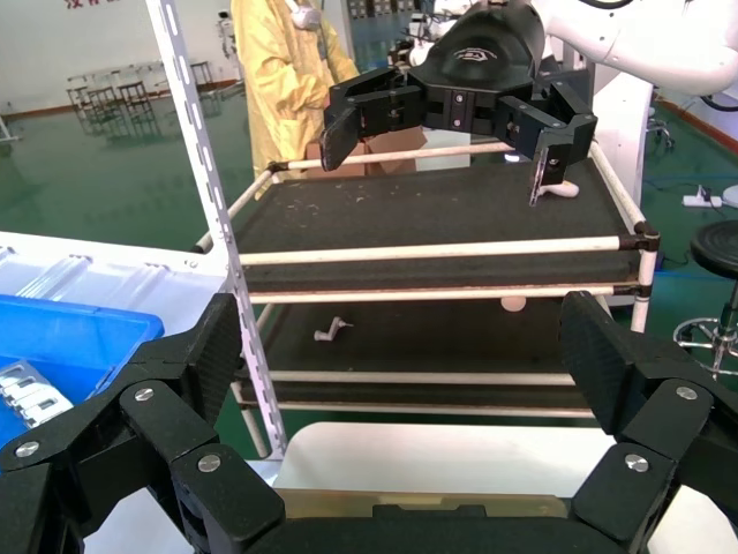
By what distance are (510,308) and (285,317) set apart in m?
0.71

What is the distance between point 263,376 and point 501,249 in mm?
634

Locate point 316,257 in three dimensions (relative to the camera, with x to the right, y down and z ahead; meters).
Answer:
(-0.120, -0.043, 1.150)

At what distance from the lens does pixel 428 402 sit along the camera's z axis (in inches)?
52.28

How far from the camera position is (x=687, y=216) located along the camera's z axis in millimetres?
4154

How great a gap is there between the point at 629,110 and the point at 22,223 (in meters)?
4.85

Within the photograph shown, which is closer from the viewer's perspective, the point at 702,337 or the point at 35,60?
the point at 702,337

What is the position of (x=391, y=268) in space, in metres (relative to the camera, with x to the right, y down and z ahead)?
(0.051, -0.019, 1.160)

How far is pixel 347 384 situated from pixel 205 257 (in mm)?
818

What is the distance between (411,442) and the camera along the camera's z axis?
75.3 centimetres

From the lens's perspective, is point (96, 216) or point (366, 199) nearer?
point (366, 199)

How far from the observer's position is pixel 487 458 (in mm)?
725

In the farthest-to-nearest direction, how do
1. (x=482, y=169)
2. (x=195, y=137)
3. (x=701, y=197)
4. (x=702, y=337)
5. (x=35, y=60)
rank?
1. (x=35, y=60)
2. (x=701, y=197)
3. (x=702, y=337)
4. (x=482, y=169)
5. (x=195, y=137)

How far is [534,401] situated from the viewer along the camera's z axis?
4.282ft

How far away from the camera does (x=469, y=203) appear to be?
1436mm

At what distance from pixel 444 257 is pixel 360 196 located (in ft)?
1.34

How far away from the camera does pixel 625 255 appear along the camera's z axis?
1.22 metres

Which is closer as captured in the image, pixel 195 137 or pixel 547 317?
pixel 195 137

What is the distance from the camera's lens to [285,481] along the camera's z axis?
707 millimetres

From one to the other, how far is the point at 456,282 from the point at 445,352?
0.36 meters

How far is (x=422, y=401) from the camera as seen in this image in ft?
4.38

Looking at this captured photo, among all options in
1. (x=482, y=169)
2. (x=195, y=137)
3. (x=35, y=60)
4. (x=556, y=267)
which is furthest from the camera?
(x=35, y=60)

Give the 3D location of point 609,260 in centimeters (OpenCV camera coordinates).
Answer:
(58.4, -4.0, 121.6)
